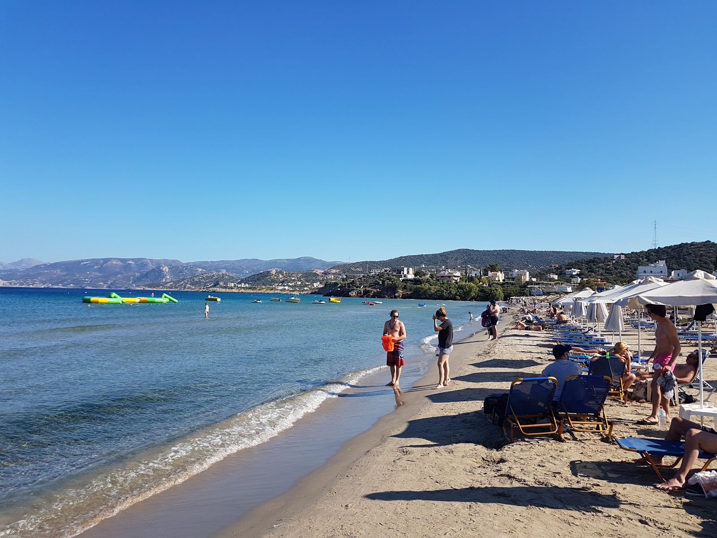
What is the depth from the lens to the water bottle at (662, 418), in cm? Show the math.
Edge pixels: (661, 407), (662, 427)
Physical span parallel to the image plane ≈ 24.0 cm
Apparent span = sqrt((662 - 661)^2 + (427 - 407)^2) = 20 px
Focal length ≈ 480 px
Depth = focal length * physical span / apparent span = 480 * 24.0 / 20 = 576.0 cm
